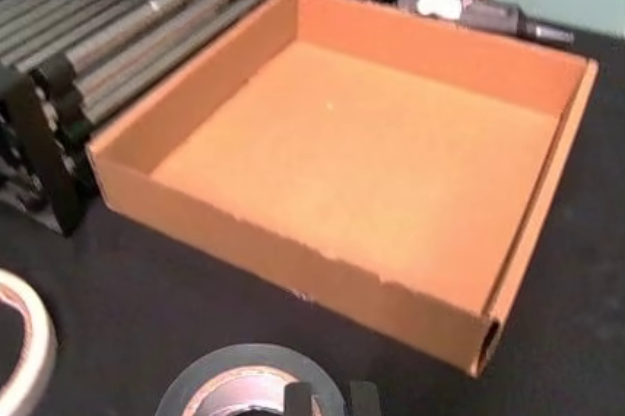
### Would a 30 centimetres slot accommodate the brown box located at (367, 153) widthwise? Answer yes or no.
Yes.

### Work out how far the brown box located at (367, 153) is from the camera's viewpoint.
0.327 metres.

